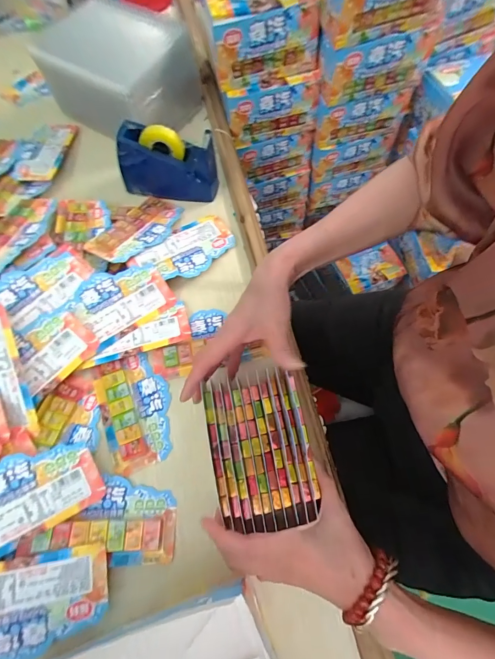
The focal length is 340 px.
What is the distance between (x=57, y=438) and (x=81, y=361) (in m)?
0.085

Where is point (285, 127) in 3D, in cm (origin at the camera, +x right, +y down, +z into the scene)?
(6.7, -35.1, 58.8)

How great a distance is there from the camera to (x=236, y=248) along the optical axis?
1.561 feet

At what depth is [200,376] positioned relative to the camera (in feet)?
1.084

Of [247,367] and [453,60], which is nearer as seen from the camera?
[247,367]

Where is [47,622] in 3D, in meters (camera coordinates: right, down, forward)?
(-0.176, 0.259, 0.299)

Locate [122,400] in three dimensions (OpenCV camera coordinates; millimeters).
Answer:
(-144, 82, 388)

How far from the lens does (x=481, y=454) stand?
0.207m

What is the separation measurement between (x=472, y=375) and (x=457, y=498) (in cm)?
11.7

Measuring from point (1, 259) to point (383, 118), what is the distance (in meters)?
0.633

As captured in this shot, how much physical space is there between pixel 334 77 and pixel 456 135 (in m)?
0.328

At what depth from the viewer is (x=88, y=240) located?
1.482 feet

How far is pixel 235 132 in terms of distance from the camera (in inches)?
22.62

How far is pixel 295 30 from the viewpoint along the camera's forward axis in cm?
47.4

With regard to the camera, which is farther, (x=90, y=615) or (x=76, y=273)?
(x=76, y=273)

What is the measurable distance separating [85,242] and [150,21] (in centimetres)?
36.0

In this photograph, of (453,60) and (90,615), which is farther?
(453,60)

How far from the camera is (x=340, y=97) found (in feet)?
1.738

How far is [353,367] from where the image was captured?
528mm

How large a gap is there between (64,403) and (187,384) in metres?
0.162

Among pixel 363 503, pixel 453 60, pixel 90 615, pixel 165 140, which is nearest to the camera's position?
pixel 90 615

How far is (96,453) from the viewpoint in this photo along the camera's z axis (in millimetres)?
368

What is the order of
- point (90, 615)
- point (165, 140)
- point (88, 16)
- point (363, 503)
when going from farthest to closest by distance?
point (88, 16) > point (165, 140) > point (363, 503) > point (90, 615)
